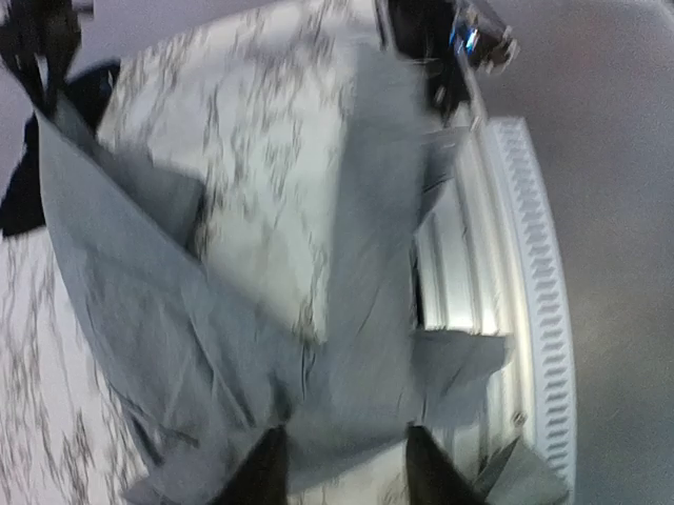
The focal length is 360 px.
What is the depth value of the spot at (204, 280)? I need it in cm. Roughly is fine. 29 cm
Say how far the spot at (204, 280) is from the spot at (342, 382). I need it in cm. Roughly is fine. 14 cm
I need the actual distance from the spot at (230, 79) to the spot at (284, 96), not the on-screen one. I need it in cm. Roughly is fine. 9 cm
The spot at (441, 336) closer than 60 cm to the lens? yes
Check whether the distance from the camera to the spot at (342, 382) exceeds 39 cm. no
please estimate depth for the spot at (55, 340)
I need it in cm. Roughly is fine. 35 cm
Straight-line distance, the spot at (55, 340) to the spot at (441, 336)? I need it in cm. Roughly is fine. 46 cm
